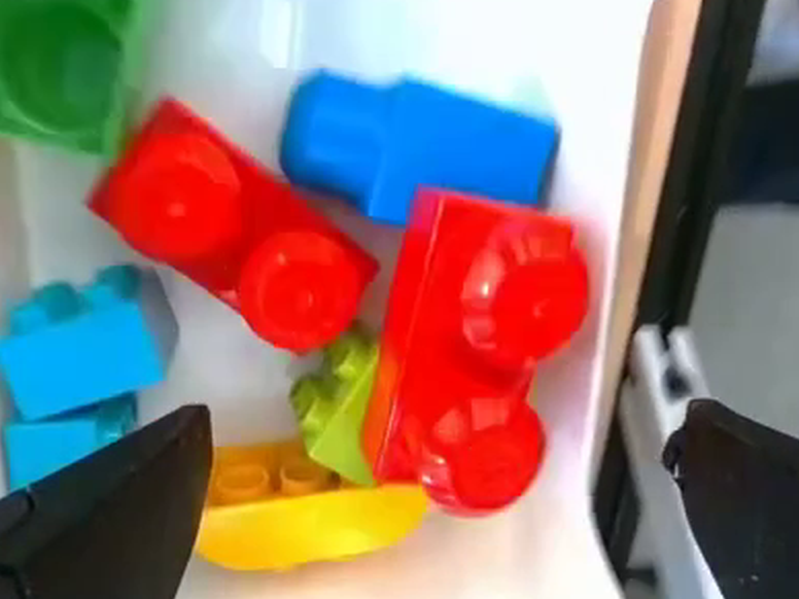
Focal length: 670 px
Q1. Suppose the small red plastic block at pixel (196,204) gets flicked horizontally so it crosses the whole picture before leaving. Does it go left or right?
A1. right

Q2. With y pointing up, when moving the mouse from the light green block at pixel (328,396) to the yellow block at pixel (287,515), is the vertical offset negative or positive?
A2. negative

